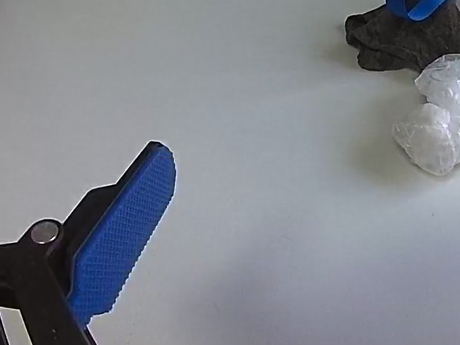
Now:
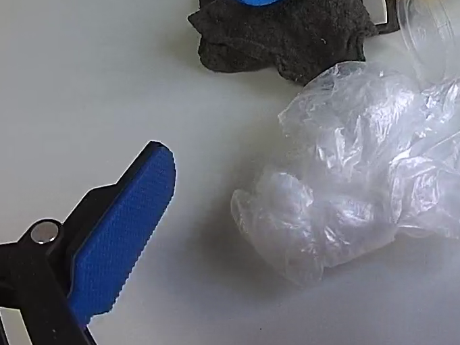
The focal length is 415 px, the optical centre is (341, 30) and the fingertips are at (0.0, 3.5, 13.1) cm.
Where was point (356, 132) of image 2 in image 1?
out of view
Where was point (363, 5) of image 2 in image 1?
out of view
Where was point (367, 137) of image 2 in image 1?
out of view
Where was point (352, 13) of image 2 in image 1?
out of view
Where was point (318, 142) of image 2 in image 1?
[448, 87]
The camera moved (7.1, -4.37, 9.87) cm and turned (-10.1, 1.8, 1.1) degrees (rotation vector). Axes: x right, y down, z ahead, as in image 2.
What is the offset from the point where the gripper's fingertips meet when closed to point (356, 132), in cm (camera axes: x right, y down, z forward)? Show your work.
Same point in image 1: out of view, so can't triangulate
Depth by eye ≈ 13.3 cm
Right of the camera = (x - centre x) · depth / focal length = (356 - 341) · 13.3 / 415 = 0.5 cm
Down from the camera = (y - centre y) · depth / focal length = (132 - 30) · 13.3 / 415 = 3.3 cm
From the fingertips = (right, down, depth) - fingertips = (0.5, 3.3, 13.3) - (0.0, 3.5, 13.1) = (0.5, -0.2, 0.2) cm
Between the fingers? yes
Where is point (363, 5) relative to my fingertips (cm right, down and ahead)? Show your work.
Same point in image 1: out of view, so can't triangulate
Depth by eye ≈ 19.0 cm
Right of the camera = (x - centre x) · depth / focal length = (363 - 341) · 19.0 / 415 = 1.0 cm
Down from the camera = (y - centre y) · depth / focal length = (5 - 30) · 19.0 / 415 = -1.1 cm
From the fingertips = (right, down, depth) - fingertips = (1.0, -1.1, 19.0) - (0.0, 3.5, 13.1) = (1.0, -4.6, 5.9) cm
Between the fingers? no
